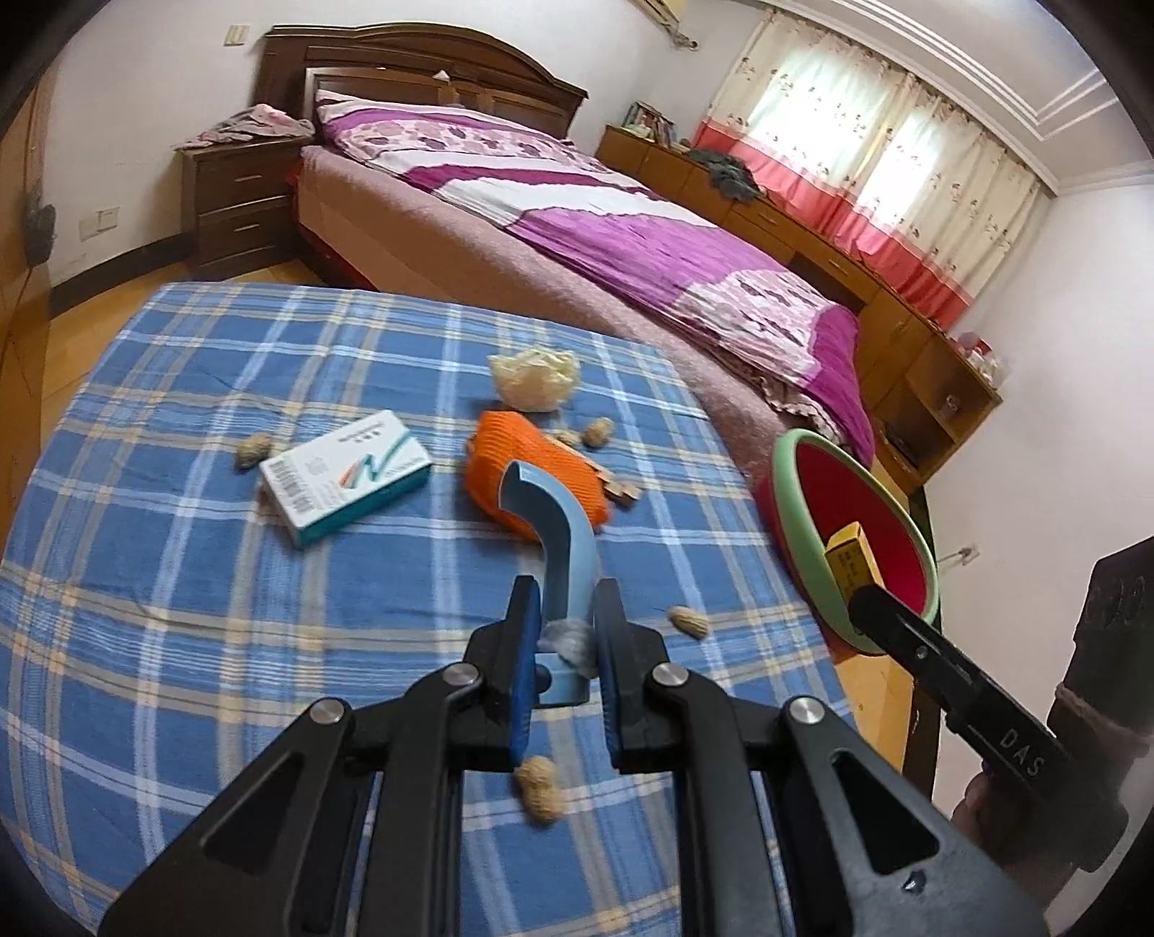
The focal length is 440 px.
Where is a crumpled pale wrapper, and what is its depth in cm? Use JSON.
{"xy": [533, 374], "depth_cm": 30.0}
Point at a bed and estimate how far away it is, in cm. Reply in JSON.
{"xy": [613, 238], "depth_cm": 89.6}
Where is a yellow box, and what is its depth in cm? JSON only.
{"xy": [851, 551], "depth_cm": 15.2}
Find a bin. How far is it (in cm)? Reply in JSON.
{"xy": [800, 534], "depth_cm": 31.4}
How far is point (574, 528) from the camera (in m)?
0.130
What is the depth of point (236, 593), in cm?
16.5
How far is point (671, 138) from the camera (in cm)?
267.7
